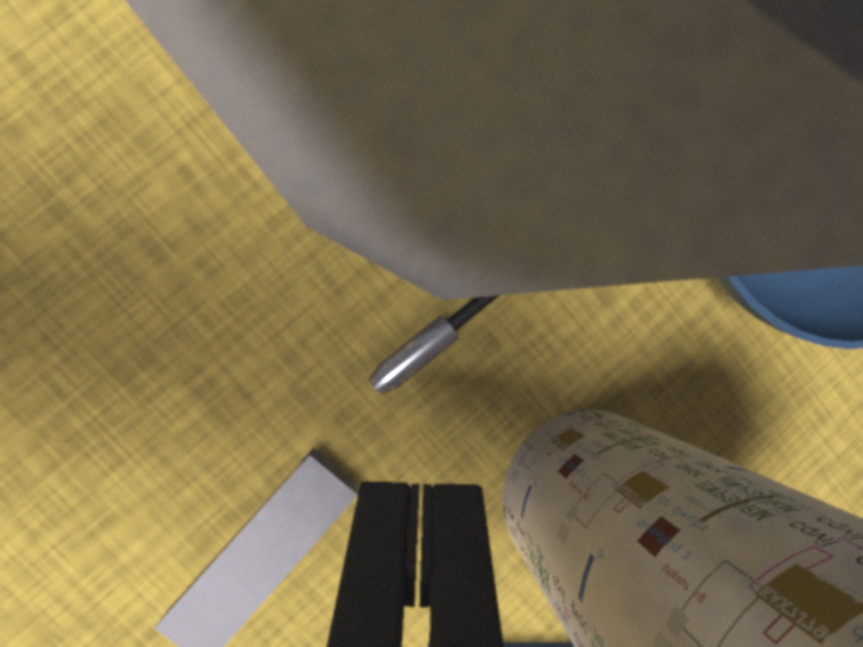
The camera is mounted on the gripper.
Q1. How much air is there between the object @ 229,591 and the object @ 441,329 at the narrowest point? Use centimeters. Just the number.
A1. 3.6

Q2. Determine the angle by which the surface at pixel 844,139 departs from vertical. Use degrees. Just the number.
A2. 0

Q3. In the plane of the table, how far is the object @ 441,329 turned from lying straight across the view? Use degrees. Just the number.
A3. 38

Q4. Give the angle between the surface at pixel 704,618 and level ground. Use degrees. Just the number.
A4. 90

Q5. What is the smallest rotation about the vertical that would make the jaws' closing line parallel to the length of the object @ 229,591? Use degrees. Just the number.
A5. 50

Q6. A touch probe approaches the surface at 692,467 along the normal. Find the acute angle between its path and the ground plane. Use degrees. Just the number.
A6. 0

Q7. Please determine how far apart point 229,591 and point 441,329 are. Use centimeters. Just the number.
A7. 13.2

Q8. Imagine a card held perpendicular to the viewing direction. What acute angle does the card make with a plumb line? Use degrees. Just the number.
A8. 82

